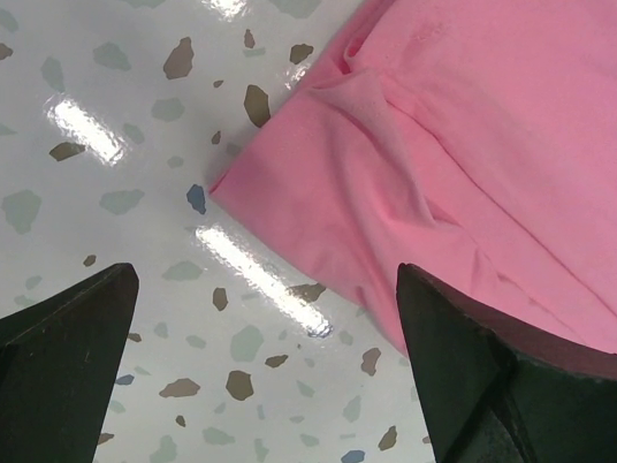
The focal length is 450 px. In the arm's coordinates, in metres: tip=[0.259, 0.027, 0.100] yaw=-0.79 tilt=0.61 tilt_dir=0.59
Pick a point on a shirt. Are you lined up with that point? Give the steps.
Shirt: at (374, 127)
Where the gripper would land if lowered straight down: (247, 205)
Offset right in the image ≈ 0.066 m
Offset up in the image ≈ 0.041 m
Image right, in the arm's axes = (cos(yaw), sin(yaw)) = (cos(-0.79), sin(-0.79)) = (0.704, -0.710)
Image up, in the arm's axes = (-sin(yaw), cos(yaw)) = (0.710, 0.704)
Move = offset right × image right + offset up × image up = 0.066 × (0.704, -0.710) + 0.041 × (0.710, 0.704) = (0.076, -0.018) m
Goal = tip + move = (0.259, 0.027) + (0.076, -0.018) = (0.335, 0.009) m
Length of the move = √(0.076² + (-0.018)²) = 0.078 m
Lined up (within 0.02 m)? 0.078 ≥ 0.02, so no
